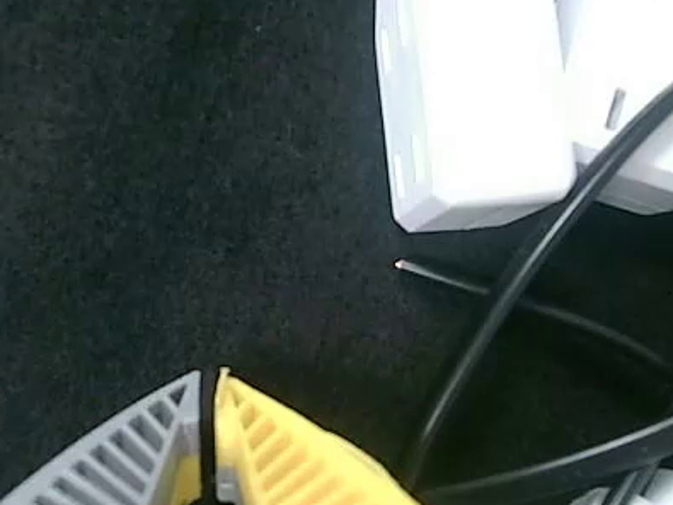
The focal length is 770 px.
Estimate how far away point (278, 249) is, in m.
0.129
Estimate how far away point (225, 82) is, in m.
0.130
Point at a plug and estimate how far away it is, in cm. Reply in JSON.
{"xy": [467, 50], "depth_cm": 10.6}
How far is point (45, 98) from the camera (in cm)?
12.8
